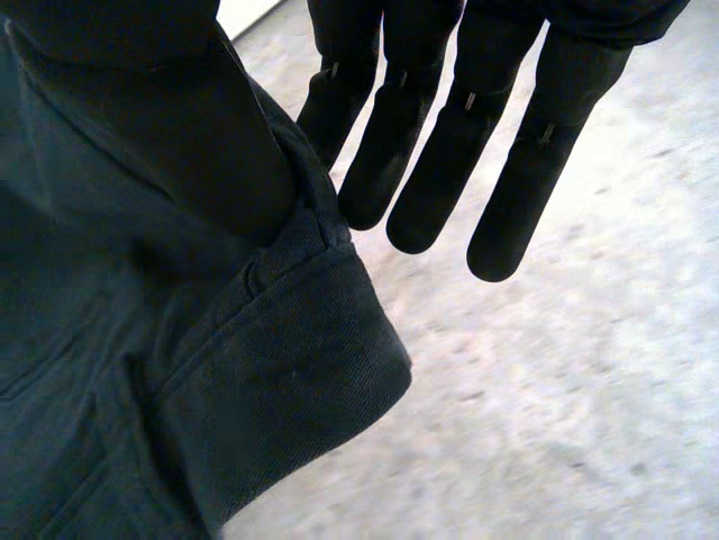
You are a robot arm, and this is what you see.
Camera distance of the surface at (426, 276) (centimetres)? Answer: That's 52.0 centimetres.
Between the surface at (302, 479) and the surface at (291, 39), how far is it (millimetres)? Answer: Just about 863 millimetres.
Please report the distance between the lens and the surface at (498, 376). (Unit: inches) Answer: The camera is 17.7 inches from the surface at (498, 376).
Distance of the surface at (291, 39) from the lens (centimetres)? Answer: It's about 93.9 centimetres away.
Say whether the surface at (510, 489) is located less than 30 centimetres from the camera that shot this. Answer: No.
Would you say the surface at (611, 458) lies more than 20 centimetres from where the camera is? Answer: Yes.
